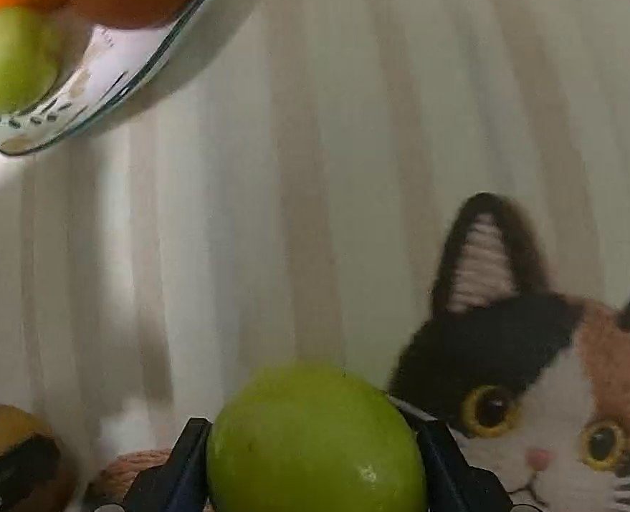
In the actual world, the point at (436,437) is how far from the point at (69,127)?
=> roughly 0.161 metres
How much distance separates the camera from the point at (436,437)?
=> roughly 0.093 metres
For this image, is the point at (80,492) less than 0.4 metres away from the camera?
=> yes
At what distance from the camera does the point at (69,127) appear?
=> roughly 0.145 metres
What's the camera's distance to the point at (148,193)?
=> roughly 0.159 metres
